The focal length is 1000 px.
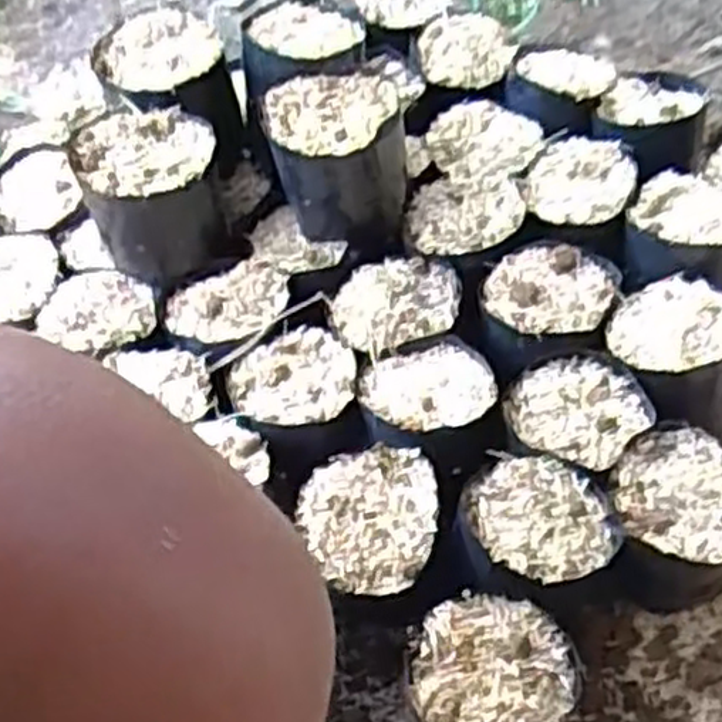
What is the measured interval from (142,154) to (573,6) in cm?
56.9

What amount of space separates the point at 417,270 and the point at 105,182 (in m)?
0.227

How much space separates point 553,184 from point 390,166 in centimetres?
14.6

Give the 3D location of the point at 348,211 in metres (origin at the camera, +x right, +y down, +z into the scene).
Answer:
(-0.008, -0.108, 0.724)

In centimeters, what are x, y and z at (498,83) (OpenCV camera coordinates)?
(11.8, -23.7, 85.8)

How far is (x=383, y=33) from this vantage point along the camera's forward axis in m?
0.890

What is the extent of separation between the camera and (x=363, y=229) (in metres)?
0.760

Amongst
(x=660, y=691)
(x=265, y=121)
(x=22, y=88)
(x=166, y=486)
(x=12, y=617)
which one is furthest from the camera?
(x=22, y=88)

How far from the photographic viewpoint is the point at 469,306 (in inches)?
28.21

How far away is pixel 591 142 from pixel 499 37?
0.505ft

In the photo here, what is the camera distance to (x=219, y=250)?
773 mm

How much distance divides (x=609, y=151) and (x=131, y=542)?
691 mm

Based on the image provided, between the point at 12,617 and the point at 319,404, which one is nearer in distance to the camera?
the point at 12,617

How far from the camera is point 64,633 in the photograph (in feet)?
0.526

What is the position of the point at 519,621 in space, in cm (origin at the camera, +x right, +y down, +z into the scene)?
(8.8, 14.5, 54.7)

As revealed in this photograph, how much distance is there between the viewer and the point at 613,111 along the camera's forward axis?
0.829m

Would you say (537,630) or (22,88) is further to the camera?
(22,88)

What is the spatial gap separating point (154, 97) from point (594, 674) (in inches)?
19.67

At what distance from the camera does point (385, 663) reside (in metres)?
0.646

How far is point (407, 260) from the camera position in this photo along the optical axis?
74.6 centimetres

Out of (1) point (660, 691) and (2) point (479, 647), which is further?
(1) point (660, 691)

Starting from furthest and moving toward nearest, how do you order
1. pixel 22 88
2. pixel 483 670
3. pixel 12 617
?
pixel 22 88 → pixel 483 670 → pixel 12 617

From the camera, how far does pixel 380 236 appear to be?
75.9 centimetres
